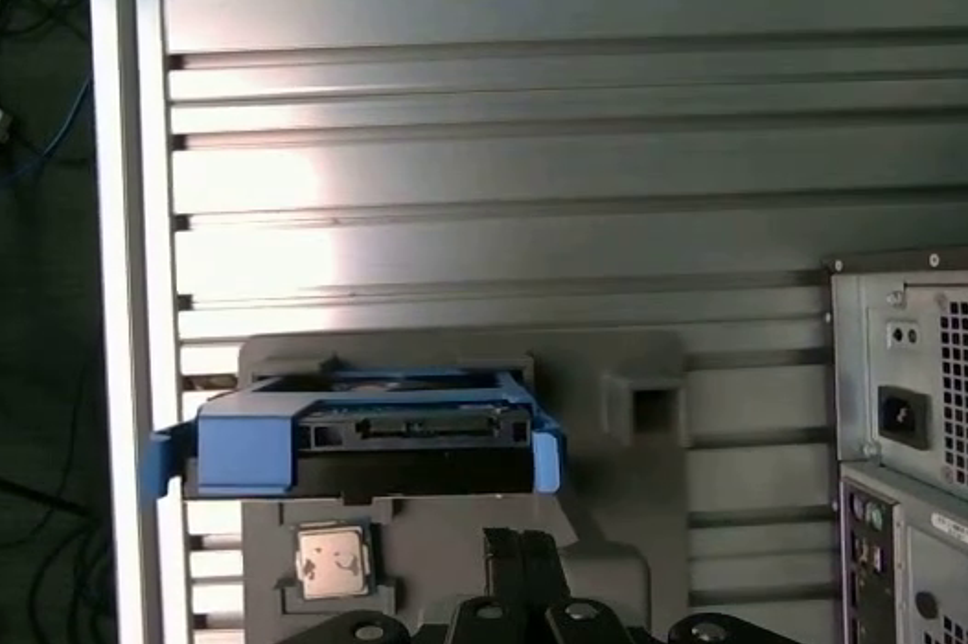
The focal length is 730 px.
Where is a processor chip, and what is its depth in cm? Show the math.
Position in the image: (330, 551)
Endpoints: (331, 523), (335, 596)
Size in pixels = √((335 − 331)² + (596 − 523)²) = 73 px
Actual size ≈ 3.5 cm
Depth = focal length × actual size ÷ size in pixels = 730 × 3.5 ÷ 73 = 35.0 cm
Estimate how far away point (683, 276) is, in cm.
36.4
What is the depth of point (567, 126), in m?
0.36
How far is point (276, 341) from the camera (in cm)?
35.7
